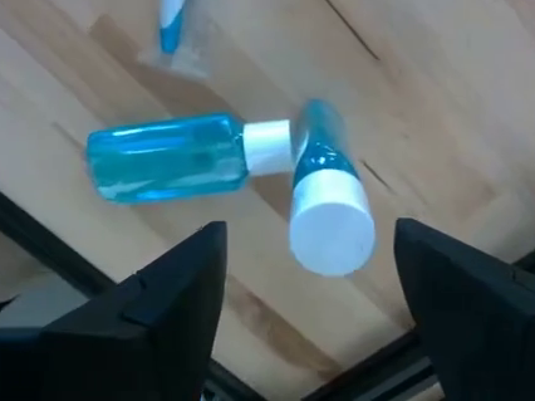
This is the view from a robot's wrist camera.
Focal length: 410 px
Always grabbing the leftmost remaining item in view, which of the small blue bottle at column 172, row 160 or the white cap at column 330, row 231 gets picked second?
the white cap
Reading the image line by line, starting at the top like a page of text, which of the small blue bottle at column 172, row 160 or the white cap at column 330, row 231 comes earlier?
the small blue bottle
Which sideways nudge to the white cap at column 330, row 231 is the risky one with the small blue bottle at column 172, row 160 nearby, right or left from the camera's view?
left
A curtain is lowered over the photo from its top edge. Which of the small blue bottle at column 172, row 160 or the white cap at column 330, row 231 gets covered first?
the small blue bottle
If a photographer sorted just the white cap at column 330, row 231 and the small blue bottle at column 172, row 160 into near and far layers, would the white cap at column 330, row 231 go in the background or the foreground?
the foreground
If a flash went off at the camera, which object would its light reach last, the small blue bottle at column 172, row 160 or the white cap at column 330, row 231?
the small blue bottle
